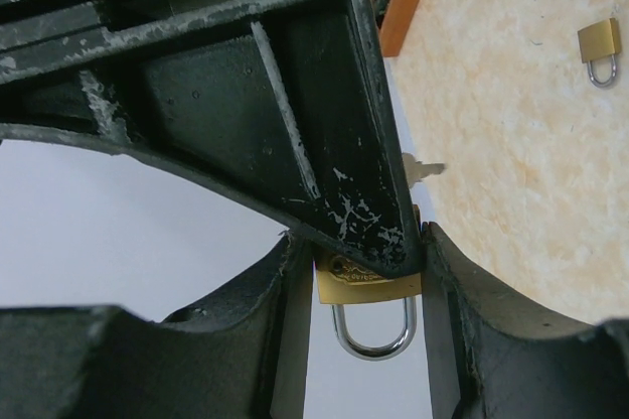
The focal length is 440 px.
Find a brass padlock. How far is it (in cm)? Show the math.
Pixel: (601, 45)
Endpoints: (597, 23), (607, 86)
Apparent span = √((607 - 597)² + (86 - 23)²) = 64 px
Actual span ≈ 5.7 cm
Depth = focal length × actual span / apparent span = 440 × 5.7 / 64 = 39.2 cm
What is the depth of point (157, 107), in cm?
10.3
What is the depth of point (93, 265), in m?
0.61
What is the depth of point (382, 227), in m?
0.12
